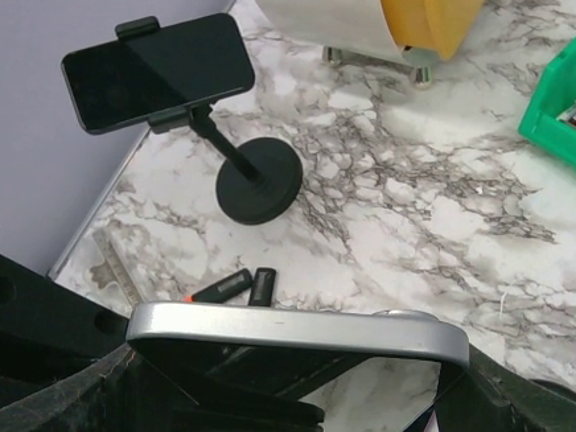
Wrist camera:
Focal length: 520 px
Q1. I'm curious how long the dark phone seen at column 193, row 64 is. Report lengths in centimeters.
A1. 14.3 cm

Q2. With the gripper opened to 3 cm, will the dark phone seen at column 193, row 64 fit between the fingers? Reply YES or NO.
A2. NO

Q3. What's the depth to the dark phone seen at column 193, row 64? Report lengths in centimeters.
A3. 42.6 cm

